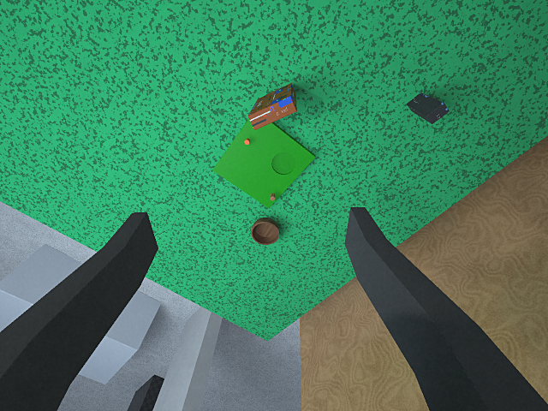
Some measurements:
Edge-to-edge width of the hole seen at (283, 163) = 4.7 cm
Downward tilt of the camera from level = 59 deg
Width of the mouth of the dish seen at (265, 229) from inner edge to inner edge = 5.7 cm
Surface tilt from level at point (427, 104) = 90 deg
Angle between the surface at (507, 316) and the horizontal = 90 deg
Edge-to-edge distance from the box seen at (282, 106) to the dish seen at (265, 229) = 22.6 cm
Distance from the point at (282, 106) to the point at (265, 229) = 31.9 cm
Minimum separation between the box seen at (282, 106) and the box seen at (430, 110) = 19.2 cm
